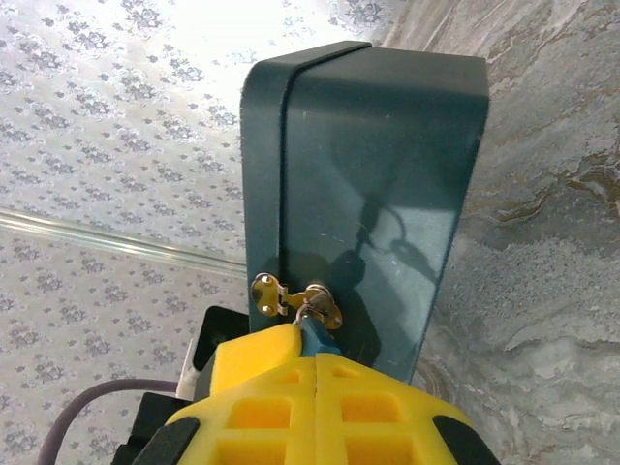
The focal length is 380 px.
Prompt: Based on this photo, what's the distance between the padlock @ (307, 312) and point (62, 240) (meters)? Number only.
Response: 0.897

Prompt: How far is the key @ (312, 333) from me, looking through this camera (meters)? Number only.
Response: 0.131

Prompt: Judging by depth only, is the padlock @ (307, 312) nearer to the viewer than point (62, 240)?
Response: Yes

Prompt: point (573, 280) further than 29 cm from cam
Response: No

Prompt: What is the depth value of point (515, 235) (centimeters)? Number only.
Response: 21.3

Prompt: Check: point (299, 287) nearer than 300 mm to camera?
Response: Yes

